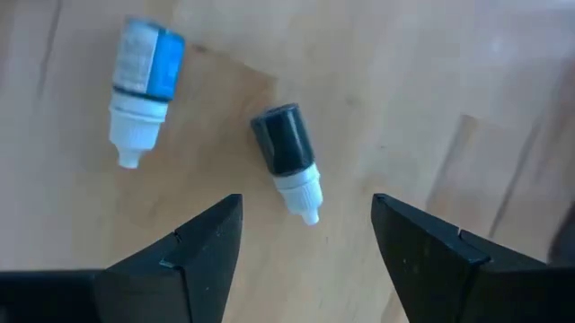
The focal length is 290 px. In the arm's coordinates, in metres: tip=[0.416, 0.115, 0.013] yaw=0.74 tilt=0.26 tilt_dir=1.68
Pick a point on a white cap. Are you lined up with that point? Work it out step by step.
White cap: pixel (299, 190)
Spot straight below the gripper: (312, 206)
Offset right in the picture: about -0.005 m
Offset up in the picture: about 0.008 m
Picture right, in the arm's axes = (cos(yaw), sin(yaw)) = (cos(0.74), sin(0.74)) = (0.738, 0.674)
Picture up, in the arm's axes = (-sin(yaw), cos(yaw)) = (-0.674, 0.738)
Move = offset right * picture right + offset up * picture up = -0.005 * (0.738, 0.674) + 0.008 * (-0.674, 0.738) = (-0.009, 0.003) m
Target = tip + move = (0.416, 0.115) + (-0.009, 0.003) = (0.407, 0.118) m
Length of the move = sqrt((-0.009)^2 + 0.003^2) = 0.009 m
Lined up (within 0.02 m)? 0.009 < 0.02, so yes
